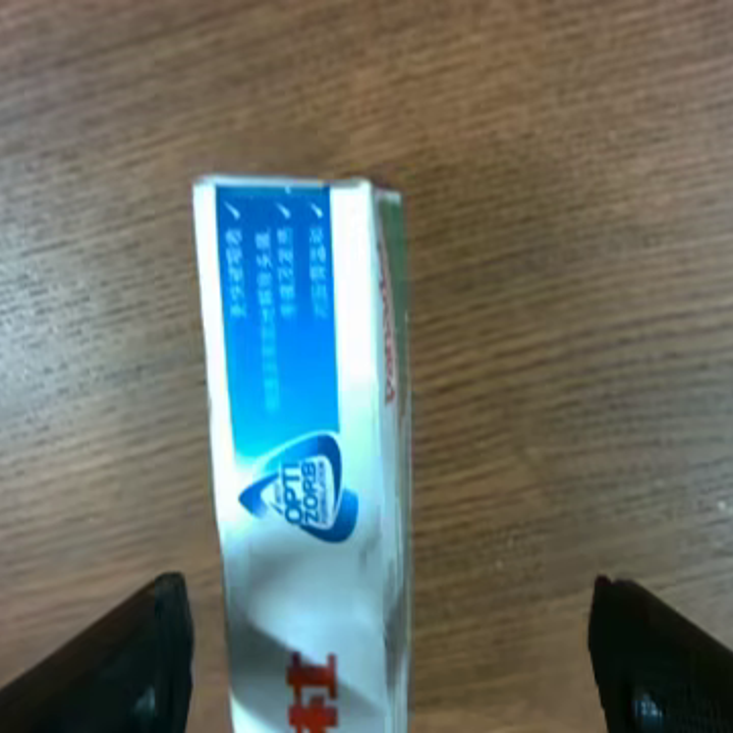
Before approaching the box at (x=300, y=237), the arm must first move 0.012 m left and 0.053 m up.
